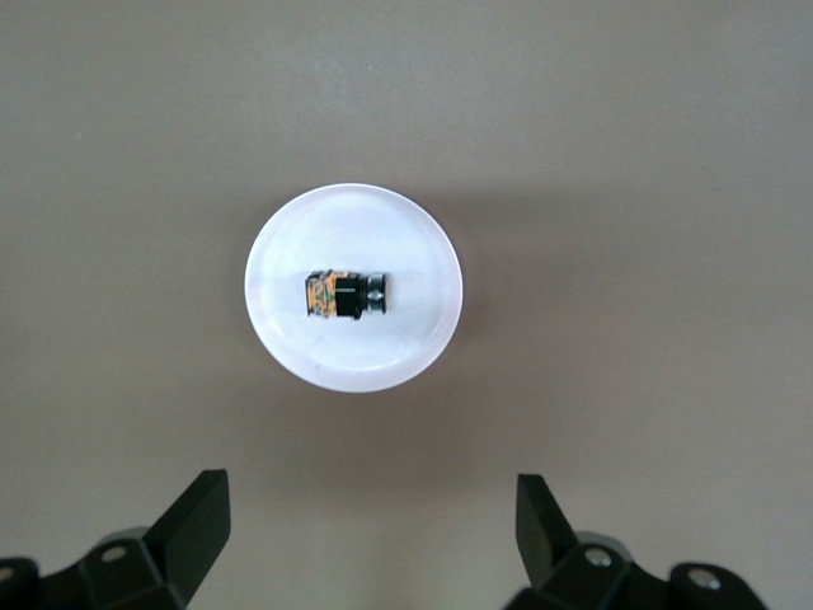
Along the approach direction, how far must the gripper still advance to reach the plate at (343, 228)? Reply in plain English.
Projected onto the approach axis, the distance from the fingertips to the plate at (343, 228) comes to 266 millimeters.

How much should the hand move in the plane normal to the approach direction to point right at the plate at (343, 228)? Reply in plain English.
In the gripper frame, pointing the fingers straight at the plate at (343, 228) calls for a shift of 43 millimeters to the left and 96 millimeters up.

